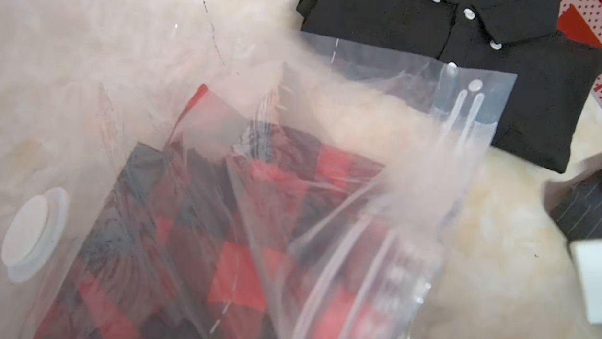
how wide the white valve @ <34, 232> is?
A) 1.6 cm
B) 3.2 cm
C) 2.2 cm
D) 4.7 cm
B
distance camera the white valve @ <34, 232>
A) 37.7 cm
B) 20.9 cm
B
